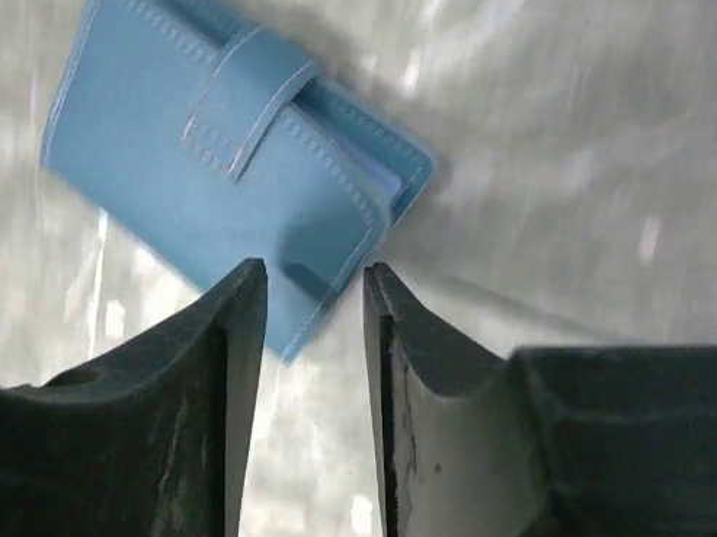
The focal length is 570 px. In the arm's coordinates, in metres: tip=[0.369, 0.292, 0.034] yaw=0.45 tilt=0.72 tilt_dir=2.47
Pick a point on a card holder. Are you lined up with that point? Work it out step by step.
Card holder: at (198, 125)
Where the gripper would land if it went straight down: (325, 266)
Offset right in the picture ~ -0.034 m
Offset up in the picture ~ 0.035 m
Picture right, in the arm's axes = (cos(yaw), sin(yaw)) = (cos(0.45), sin(0.45)) = (0.900, 0.435)
Picture up, in the arm's axes = (-sin(yaw), cos(yaw)) = (-0.435, 0.900)
Move = offset right * picture right + offset up * picture up = -0.034 * (0.900, 0.435) + 0.035 * (-0.435, 0.900) = (-0.046, 0.017) m
Goal = tip + move = (0.369, 0.292) + (-0.046, 0.017) = (0.323, 0.309) m
Length of the move = sqrt((-0.046)**2 + 0.017**2) = 0.049 m
Lined up (within 0.02 m)? 0.049 >= 0.02, so no
